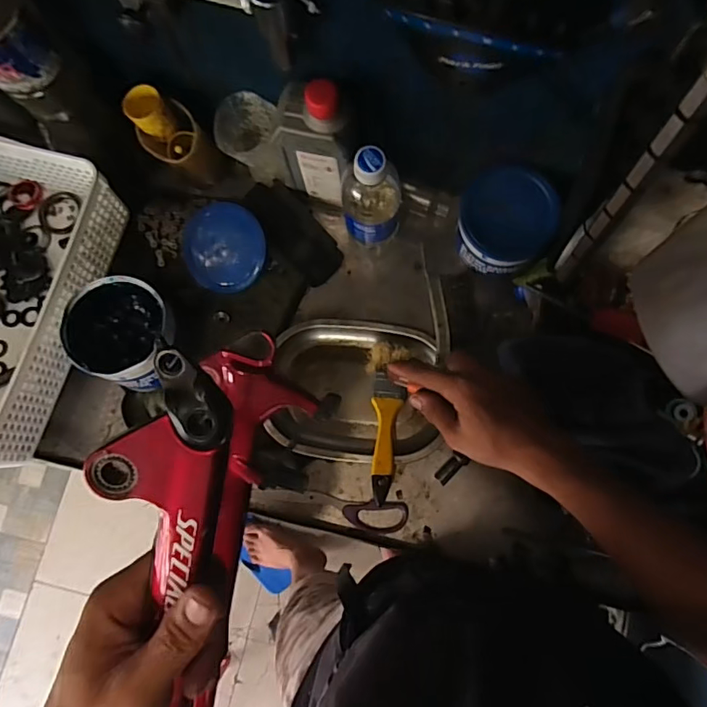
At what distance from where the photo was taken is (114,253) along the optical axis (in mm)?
598

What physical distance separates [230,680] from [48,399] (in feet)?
3.64

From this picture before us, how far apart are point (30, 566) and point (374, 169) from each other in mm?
1518

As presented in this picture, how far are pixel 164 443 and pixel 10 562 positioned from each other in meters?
1.54

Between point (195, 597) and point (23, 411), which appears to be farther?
point (23, 411)

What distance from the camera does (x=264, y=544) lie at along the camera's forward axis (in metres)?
1.33

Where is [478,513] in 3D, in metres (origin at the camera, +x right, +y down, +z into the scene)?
(0.141, 0.179, 0.543)

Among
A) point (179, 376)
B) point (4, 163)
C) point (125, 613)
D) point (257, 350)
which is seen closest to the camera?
point (179, 376)

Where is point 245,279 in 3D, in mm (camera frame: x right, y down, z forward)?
(-122, -85, 585)

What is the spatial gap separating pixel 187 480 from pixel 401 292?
40.3cm

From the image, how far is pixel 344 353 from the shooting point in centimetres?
59.7

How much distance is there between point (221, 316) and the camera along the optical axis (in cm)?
59.7

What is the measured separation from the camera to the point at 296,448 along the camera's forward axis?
21.80 inches

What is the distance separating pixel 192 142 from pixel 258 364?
300 mm

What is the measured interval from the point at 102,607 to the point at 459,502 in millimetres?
378

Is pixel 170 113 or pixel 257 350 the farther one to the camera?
pixel 170 113

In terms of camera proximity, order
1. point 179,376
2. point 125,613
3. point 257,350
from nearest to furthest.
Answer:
point 179,376 < point 125,613 < point 257,350

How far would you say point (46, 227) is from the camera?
0.62 meters

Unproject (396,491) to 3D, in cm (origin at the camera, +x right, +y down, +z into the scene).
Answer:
(5.0, 15.6, 55.4)

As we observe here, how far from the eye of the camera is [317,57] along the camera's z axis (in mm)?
448

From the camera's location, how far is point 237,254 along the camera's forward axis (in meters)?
0.58

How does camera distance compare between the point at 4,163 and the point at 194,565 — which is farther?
the point at 4,163

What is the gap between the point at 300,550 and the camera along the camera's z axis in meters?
1.28
